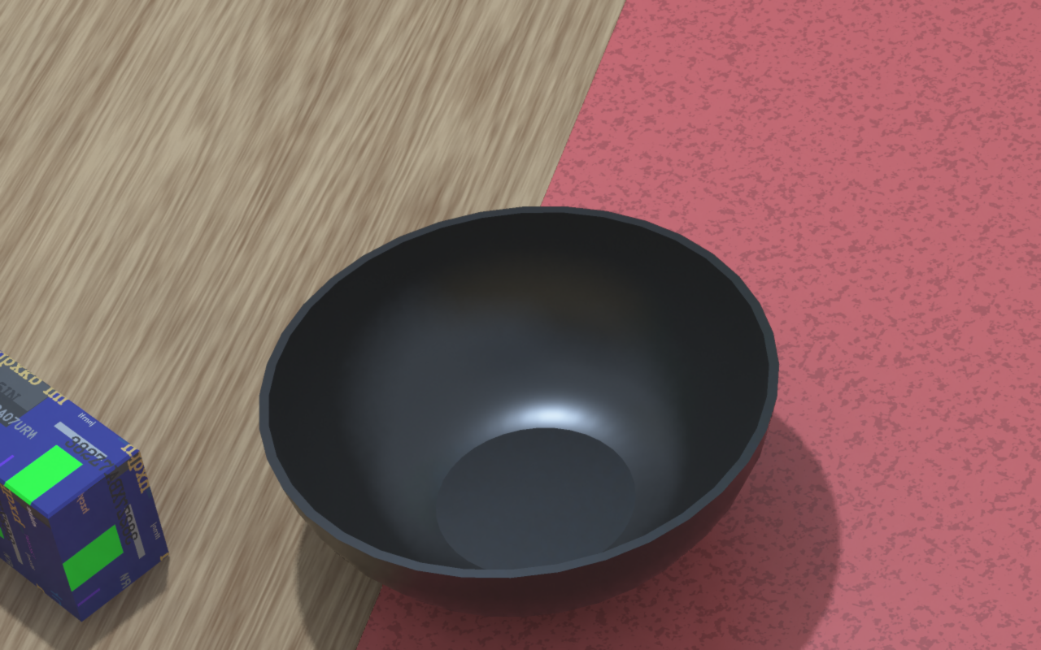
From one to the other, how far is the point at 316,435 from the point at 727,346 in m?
0.129

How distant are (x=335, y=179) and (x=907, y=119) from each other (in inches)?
7.94

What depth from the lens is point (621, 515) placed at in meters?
0.894

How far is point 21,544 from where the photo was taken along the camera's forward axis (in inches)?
35.06

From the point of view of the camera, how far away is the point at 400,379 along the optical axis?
92.4cm

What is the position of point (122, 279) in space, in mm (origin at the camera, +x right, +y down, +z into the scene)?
(-137, -16, 1003)

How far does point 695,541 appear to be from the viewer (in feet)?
2.754

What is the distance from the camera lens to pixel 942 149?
3.302 feet

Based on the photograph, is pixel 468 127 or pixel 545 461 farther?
pixel 468 127

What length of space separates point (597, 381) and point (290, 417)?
10.4 cm

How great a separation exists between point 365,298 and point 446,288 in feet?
0.092

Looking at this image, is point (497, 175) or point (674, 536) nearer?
point (674, 536)

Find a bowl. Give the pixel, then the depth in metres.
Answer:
(520,407), 0.930 metres

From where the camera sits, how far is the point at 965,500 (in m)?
0.889

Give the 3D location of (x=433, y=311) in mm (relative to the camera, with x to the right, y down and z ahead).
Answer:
(-28, -4, 928)

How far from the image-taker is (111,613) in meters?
0.893

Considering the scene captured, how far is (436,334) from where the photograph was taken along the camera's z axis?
929mm

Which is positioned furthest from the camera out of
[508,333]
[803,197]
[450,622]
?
[803,197]
